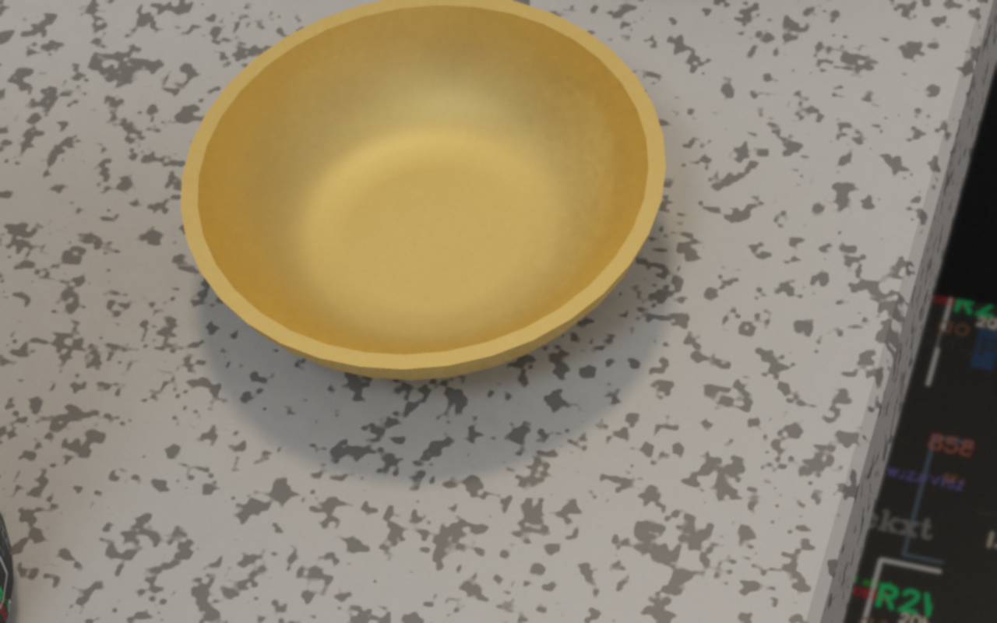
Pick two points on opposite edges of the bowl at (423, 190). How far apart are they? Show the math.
True size ≈ 8.5 cm
Endpoints: (181, 190), (662, 190)
Size in pixels = 662 - 181 = 481 px
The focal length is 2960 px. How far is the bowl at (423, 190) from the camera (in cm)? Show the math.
Distance = focal length * true size / size in pixels = 2960 * 8.5 / 481 = 52.3 cm
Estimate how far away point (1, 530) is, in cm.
49.0
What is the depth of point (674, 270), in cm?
52.8
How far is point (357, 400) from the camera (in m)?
0.517
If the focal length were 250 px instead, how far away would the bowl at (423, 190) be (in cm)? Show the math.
Distance = focal length * true size / size in pixels = 250 * 8.5 / 481 = 4.4 cm
